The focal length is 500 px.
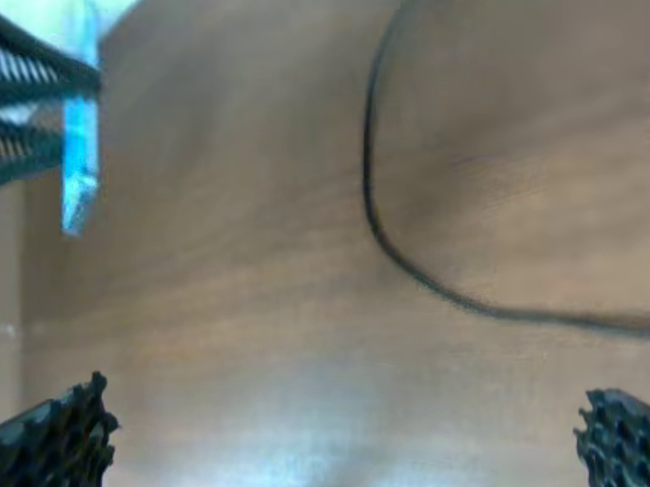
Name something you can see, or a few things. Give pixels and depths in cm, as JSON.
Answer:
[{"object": "phone", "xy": [78, 105], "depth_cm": 29.1}]

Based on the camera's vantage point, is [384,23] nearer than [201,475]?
Yes

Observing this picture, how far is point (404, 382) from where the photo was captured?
1.192 feet

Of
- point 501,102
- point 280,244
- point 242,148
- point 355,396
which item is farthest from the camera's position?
point 242,148

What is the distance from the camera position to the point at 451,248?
0.344m

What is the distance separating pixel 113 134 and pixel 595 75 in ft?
2.130

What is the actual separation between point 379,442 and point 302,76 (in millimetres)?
325

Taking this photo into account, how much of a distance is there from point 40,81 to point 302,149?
0.231 metres

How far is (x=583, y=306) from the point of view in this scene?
283 mm

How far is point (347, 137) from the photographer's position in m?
0.417

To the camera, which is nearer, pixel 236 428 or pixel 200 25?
pixel 236 428

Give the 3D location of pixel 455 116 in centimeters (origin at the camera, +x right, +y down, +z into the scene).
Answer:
(9.4, -9.1, 34.9)

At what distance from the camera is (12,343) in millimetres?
903

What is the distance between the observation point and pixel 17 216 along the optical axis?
0.947 metres

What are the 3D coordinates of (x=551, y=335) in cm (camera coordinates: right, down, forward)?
(13.8, 5.6, 29.4)

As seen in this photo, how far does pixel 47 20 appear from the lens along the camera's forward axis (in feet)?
2.356

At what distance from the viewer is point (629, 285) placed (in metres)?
0.267
